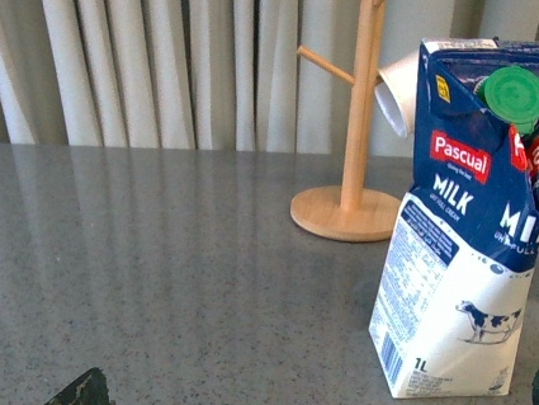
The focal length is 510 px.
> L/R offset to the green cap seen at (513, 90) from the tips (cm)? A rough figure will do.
That's 11 centimeters to the right.
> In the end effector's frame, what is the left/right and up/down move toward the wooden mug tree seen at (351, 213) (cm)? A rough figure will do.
Move the gripper 8 centimeters to the right and 14 centimeters down.
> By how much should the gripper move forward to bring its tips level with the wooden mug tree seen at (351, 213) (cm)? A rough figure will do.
Approximately 40 centimeters.
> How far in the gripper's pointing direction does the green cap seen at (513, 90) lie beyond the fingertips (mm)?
It's 166 millimeters.
